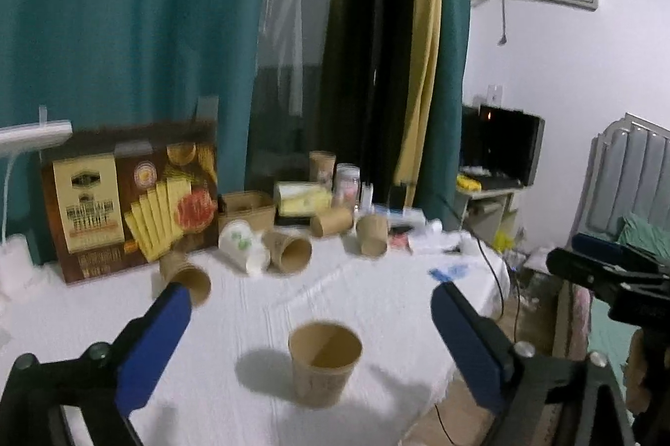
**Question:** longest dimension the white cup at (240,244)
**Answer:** roughly 10.8 cm

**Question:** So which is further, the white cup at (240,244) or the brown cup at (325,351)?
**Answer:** the white cup

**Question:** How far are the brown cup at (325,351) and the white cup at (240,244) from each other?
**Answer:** roughly 26.8 cm

